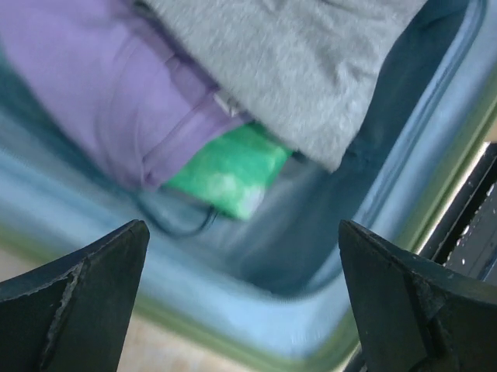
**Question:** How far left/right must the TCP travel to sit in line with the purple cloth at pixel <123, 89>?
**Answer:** Roughly 8.1 centimetres to the left for the purple cloth at pixel <123, 89>.

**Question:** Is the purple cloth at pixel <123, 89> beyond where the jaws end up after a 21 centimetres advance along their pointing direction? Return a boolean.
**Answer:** false

